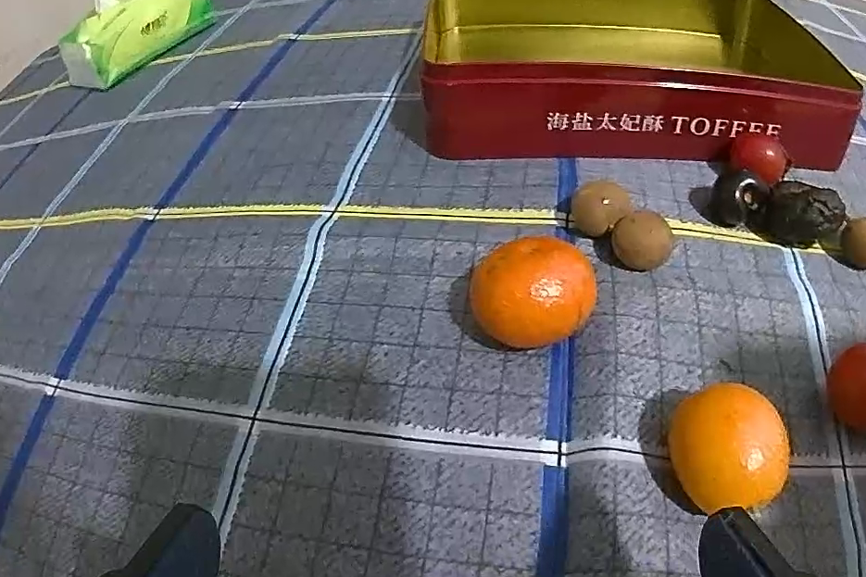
Side to side, the width of the orange mandarin at (533, 290) is about 4 cm.
Of the green tissue pack at (135, 31) and the orange mandarin at (533, 290), the more remote from the camera is the green tissue pack.
